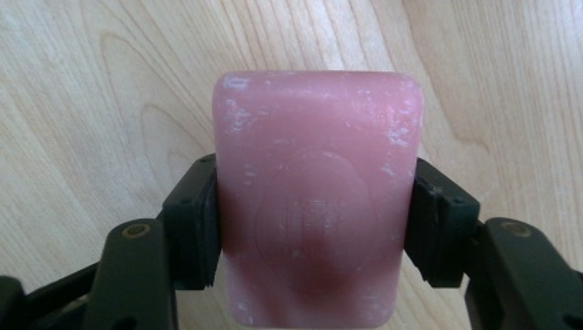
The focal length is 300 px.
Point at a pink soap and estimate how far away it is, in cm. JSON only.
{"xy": [316, 200], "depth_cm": 6.5}
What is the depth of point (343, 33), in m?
0.116
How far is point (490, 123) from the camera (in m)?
0.127
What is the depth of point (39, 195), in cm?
12.6
